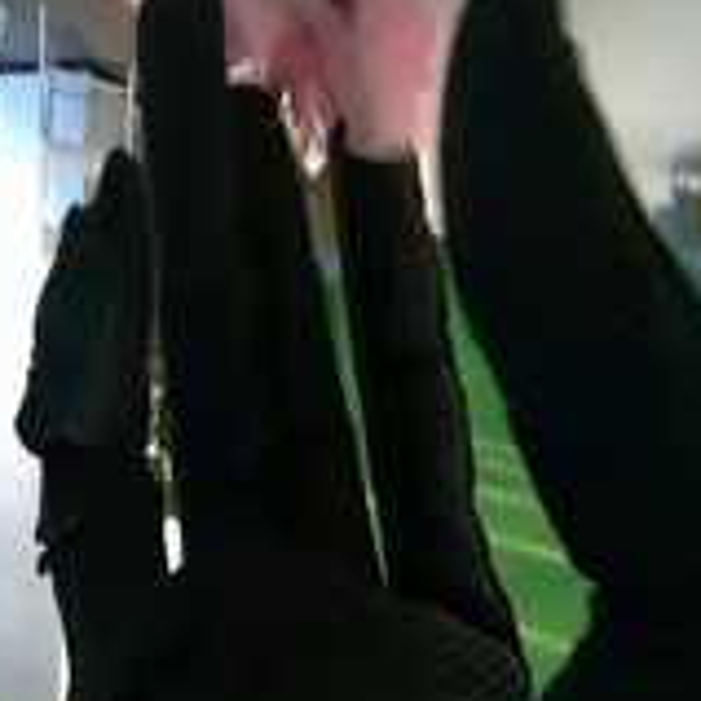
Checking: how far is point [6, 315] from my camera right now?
Approximately 2.56m.

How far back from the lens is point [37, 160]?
2.52m from the camera.

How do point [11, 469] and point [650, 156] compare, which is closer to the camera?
I'd say point [650, 156].

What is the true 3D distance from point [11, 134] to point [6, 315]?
I get 0.56m.

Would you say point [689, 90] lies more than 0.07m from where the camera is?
yes

